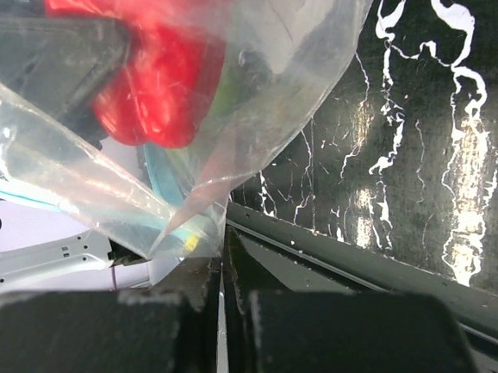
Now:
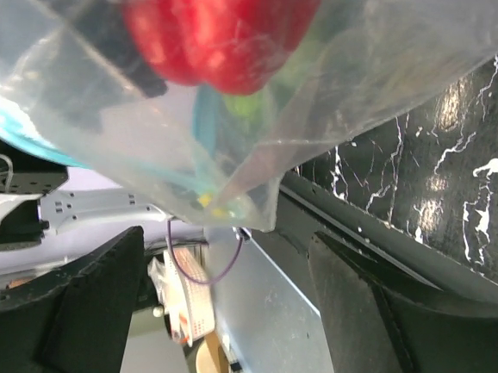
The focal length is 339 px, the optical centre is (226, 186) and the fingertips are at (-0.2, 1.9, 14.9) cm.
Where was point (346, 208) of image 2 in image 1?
[278, 225]
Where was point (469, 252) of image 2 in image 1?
[379, 241]
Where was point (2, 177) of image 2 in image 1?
out of view
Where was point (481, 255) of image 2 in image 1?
[388, 241]
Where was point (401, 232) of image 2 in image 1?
[325, 235]
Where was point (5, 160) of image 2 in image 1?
out of view
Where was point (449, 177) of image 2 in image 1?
[352, 179]
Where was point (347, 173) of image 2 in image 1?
[273, 191]
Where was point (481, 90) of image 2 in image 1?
[360, 102]
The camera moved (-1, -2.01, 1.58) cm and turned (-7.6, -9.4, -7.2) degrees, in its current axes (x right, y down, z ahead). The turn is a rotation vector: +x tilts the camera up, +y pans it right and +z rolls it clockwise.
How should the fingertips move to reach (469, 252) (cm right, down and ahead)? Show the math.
Match in image 1: (379, 241)
Lens distortion: small
With the camera's turn undone = (379, 241) rotated by (7.6, 9.4, 7.2) degrees = (442, 222)
Shift in y = 222 - 252 = -30 px
Pixels from centre = 222 - 186 = 36 px
Depth = (focal length · move down - pixels from centre · move ahead) / shift = (339 · (-2.01) - 36 · 1.58) / (-30) = (-681.39 - 56.88) / (-30) = -738.27 / (-30) = 24.6 cm
Right of the camera ≈ 17.9 cm
Down from the camera ≈ 4.9 cm
From the fingertips = (right, down, depth) - fingertips = (17.9, 4.9, 24.6) - (-0.2, 1.9, 14.9) = (18.1, 3.0, 9.7) cm
Would the fingertips close on that exact spot? no
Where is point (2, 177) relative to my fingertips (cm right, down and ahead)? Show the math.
Match in image 1: out of view, so can't triangulate
Estimated depth ≈ 23.9 cm
Right of the camera ≈ -16.1 cm
Down from the camera ≈ -0.6 cm
From the fingertips = (right, down, depth) - fingertips = (-16.1, -0.6, 23.9) - (-0.2, 1.9, 14.9) = (-15.9, -2.5, 9.0) cm
Would the fingertips close on that exact spot? no
